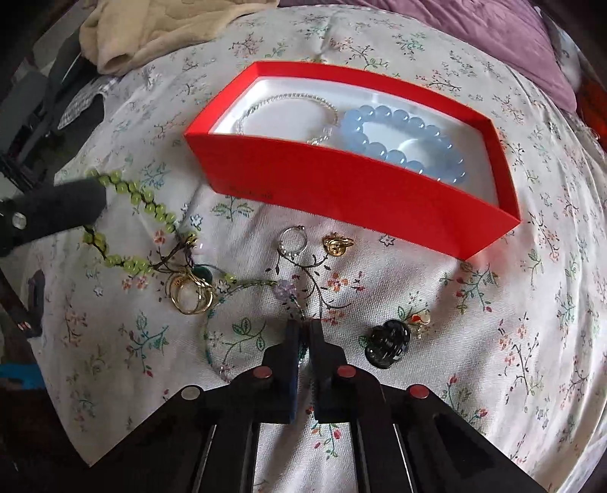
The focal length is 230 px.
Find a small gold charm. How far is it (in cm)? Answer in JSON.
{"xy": [336, 244], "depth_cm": 13.3}
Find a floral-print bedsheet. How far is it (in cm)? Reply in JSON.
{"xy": [117, 353], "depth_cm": 11.3}
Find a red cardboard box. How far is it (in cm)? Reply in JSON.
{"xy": [361, 190], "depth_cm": 10.5}
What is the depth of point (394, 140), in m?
0.116
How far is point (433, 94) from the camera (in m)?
0.107
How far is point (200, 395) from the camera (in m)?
0.063
